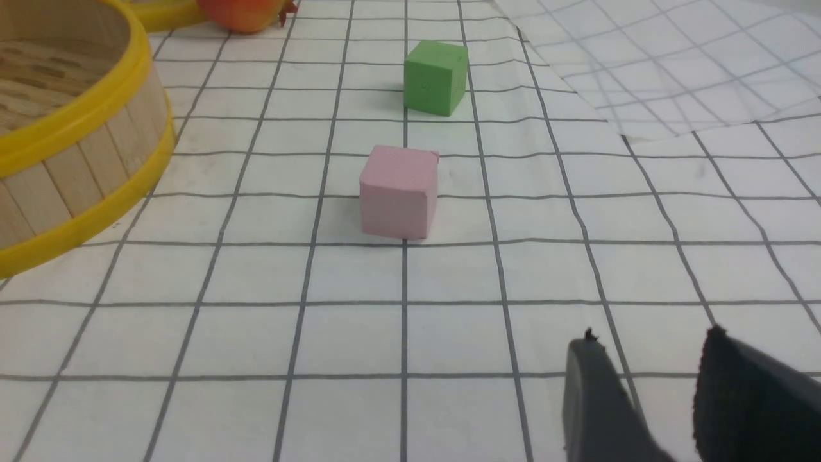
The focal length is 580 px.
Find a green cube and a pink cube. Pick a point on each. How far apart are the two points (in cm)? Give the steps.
Green cube: pixel (433, 77), depth ≈ 37.3 cm
Pink cube: pixel (399, 190), depth ≈ 28.2 cm
Offset in the image plane ≈ 8.3 cm
Depth offset = 37.3 - 28.2 = 9.1 cm
Total distance = sqrt(offset in the image plane^2 + depth offset^2) = sqrt(8.3^2 + 9.1^2) = 12.3 cm
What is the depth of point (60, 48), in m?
0.396
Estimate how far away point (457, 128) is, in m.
0.377
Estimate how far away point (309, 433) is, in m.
0.224
